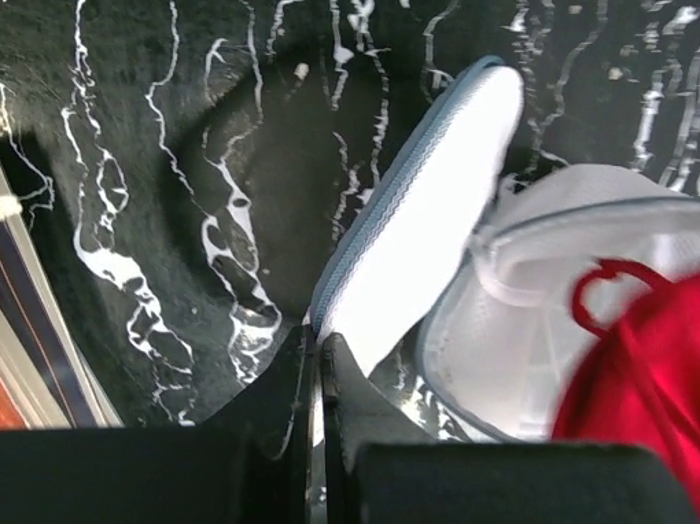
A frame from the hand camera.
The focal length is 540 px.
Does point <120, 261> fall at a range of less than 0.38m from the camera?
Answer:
Yep
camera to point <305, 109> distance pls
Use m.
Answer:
0.246
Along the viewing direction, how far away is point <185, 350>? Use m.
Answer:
0.263
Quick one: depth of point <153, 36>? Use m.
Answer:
0.211
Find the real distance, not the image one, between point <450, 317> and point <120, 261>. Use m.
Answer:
0.172
